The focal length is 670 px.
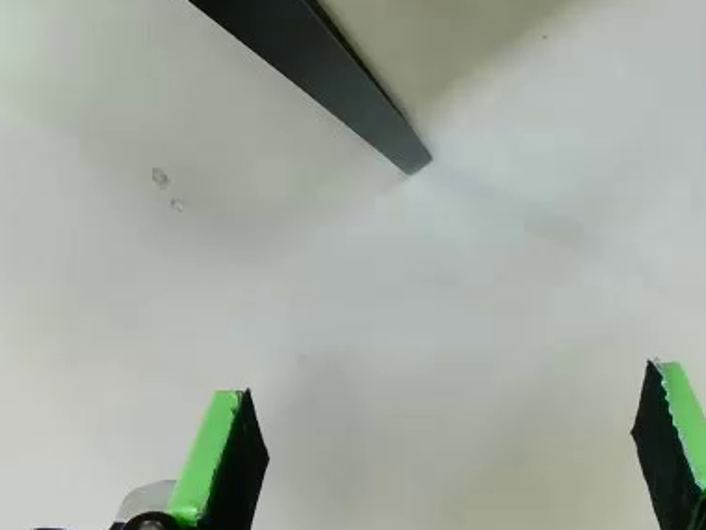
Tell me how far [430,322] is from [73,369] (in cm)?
15.3

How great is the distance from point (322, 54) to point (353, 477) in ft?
0.559

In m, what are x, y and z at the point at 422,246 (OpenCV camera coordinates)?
(0.025, -0.006, 0.239)

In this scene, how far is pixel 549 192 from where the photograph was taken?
22.9cm

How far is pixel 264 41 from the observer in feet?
0.343

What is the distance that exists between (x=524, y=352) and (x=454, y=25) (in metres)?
0.122

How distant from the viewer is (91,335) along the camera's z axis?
0.881 ft

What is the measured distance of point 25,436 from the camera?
10.89 inches

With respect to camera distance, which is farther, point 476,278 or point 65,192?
point 65,192

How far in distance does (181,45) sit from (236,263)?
9.4 cm

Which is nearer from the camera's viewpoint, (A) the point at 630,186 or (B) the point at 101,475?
(A) the point at 630,186

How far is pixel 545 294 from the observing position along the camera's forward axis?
22.9 centimetres

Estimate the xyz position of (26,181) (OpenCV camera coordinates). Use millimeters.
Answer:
(-147, -35, 278)

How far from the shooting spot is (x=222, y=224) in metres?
0.256

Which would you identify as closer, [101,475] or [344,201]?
[344,201]

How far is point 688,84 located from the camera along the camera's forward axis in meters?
0.217

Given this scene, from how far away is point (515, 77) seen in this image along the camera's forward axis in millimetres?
232

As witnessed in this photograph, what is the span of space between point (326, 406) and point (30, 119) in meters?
0.183

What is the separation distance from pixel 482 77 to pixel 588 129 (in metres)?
0.043

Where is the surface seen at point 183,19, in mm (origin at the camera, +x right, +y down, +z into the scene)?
(-72, -101, 263)

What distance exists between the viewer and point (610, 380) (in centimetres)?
22.3
